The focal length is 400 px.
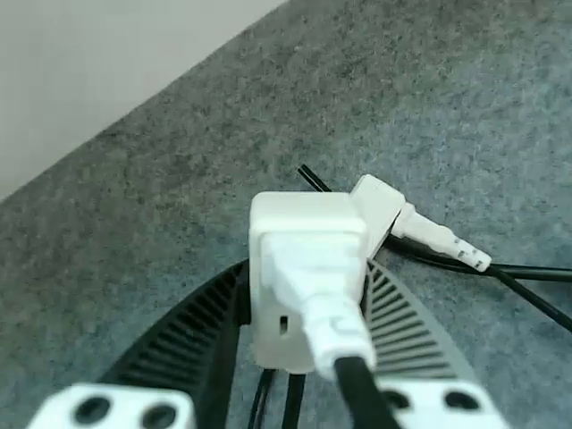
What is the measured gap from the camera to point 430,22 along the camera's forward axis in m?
0.225

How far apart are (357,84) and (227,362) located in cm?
17.8

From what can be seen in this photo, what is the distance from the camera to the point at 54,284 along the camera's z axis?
257 mm

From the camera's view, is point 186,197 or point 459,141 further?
point 186,197

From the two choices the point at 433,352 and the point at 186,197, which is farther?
the point at 186,197

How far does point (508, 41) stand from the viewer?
207mm

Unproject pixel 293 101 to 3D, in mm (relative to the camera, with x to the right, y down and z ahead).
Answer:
(4, -67, 239)

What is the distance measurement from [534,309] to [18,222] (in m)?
0.317

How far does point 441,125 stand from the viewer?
204 millimetres

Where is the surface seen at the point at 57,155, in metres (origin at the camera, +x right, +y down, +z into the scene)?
(-0.163, -0.041, 0.289)

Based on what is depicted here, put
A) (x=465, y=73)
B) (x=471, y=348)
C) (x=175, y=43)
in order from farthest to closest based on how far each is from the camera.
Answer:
(x=175, y=43) > (x=465, y=73) > (x=471, y=348)

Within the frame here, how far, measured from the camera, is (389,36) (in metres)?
0.231

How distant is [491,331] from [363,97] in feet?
0.436

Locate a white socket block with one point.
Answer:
[305, 223]

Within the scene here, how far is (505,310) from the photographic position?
0.558ft

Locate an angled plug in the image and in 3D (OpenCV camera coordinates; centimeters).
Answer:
(381,206), at (4.0, -0.3, 17.0)

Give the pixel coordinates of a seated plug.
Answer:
(314, 296)

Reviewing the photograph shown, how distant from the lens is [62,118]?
269 millimetres

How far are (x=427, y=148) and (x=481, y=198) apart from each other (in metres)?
0.036

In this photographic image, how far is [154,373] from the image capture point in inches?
3.26
